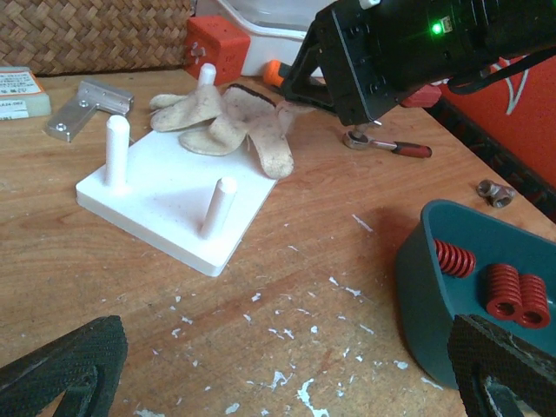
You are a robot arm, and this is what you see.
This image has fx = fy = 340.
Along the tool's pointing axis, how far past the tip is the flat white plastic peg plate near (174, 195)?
Depth-wise, along the approach, the flat white plastic peg plate near (174, 195) lies in front of the fingers by 17.4 cm.
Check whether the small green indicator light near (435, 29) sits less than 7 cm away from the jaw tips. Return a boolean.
False
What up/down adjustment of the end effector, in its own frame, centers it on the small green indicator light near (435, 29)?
In the end effector's frame, the vertical correction needed to align with the small green indicator light near (435, 29) is 8.1 cm up.
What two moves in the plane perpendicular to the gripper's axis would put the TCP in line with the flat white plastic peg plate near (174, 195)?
The in-plane displacement from the gripper axis to the flat white plastic peg plate near (174, 195) amounts to 8.9 cm to the left and 3.2 cm down.
